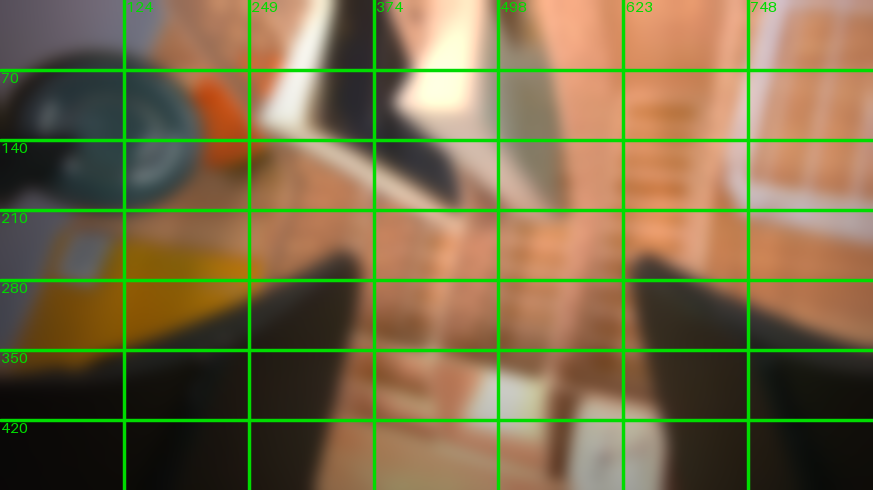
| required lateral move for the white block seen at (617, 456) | right |
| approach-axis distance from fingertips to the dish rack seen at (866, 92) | 23.9 centimetres |
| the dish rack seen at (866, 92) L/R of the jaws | right |
